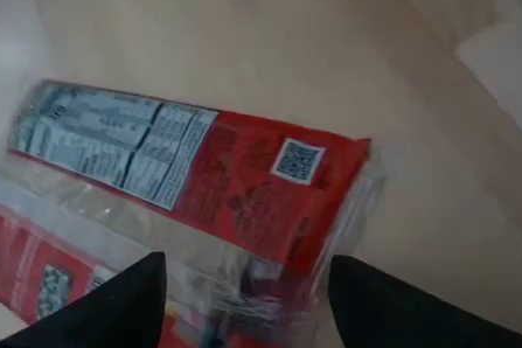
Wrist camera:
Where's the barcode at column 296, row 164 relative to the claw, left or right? Confirmed: right.
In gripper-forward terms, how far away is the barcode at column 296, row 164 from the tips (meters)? That'd be 0.008 m.
